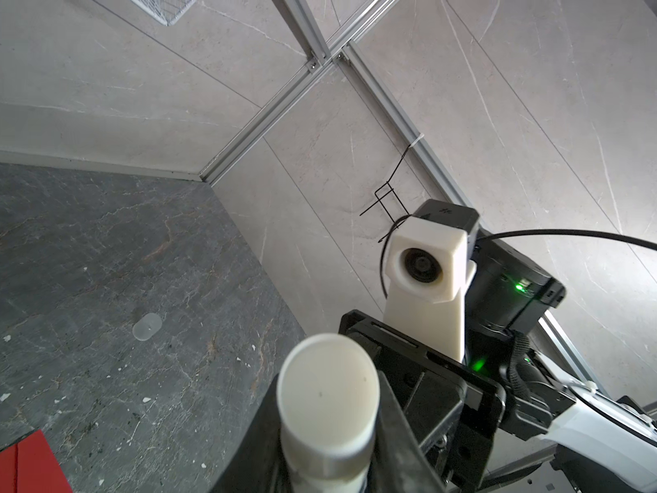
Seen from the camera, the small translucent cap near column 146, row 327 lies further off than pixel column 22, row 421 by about 135 millimetres.
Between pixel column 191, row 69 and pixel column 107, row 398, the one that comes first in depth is pixel column 107, row 398.
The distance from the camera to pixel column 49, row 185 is 383 millimetres.
